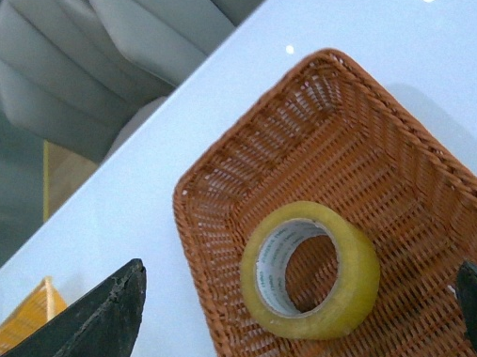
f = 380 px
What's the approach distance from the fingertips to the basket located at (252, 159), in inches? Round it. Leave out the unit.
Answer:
12
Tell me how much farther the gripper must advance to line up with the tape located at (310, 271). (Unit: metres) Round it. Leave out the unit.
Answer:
0.20
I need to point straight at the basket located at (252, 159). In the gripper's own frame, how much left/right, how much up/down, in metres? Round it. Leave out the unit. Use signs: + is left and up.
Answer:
[0.03, -0.11]
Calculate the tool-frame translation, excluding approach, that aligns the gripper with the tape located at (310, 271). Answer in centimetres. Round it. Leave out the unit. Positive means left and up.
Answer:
[-3, -18]
